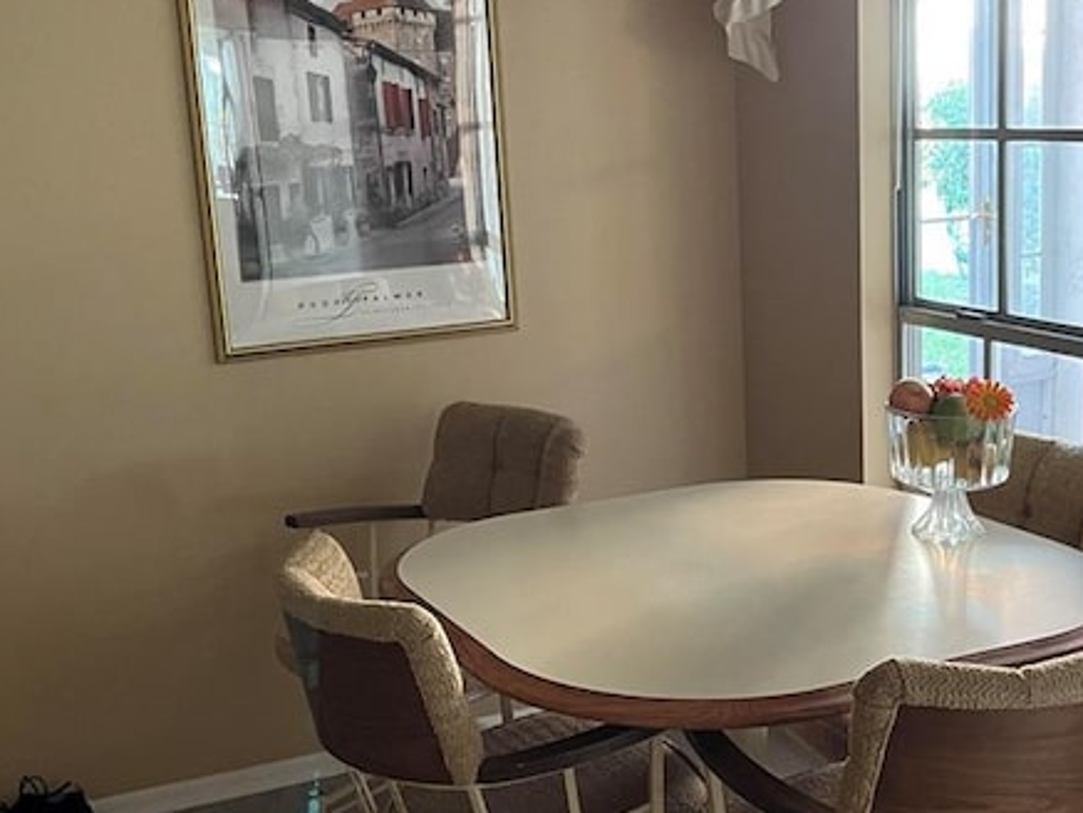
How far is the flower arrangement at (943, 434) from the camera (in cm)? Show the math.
Edges: (889, 432), (1013, 432)
True size ≈ 19.4 cm
Size in the image = 1013 - 889 = 124 px
Focal length ≈ 1570 px
Depth = focal length * true size / size in the image = 1570 * 19.4 / 124 = 245.6 cm
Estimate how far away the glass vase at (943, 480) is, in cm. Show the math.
Edges: (950, 415), (950, 548)
True size ≈ 21.0 cm
Size in the image = 548 - 415 = 133 px
Depth = focal length * true size / size in the image = 1570 * 21.0 / 133 = 247.9 cm
